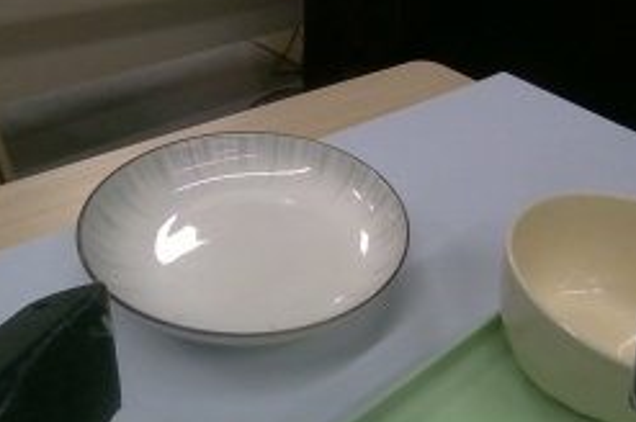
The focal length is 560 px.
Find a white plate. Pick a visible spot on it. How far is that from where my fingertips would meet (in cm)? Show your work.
Where the fingertips would meet: at (364, 305), depth: about 11.4 cm
White plate: at (240, 235), depth: about 33.6 cm
Ahead = object depth - fingertip depth = 33.6 - 11.4 = 22.2 cm
Right of the fingertips: about -5.5 cm
Down from the fingertips: about -2.7 cm
Straight-line distance = sqrt(ahead^2 + right^2 + down^2) = sqrt(22.2^2 + (-5.5)^2 + (-2.7)^2) = 23.0 cm
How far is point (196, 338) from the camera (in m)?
0.252
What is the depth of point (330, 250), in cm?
33.0
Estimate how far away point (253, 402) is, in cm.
25.9
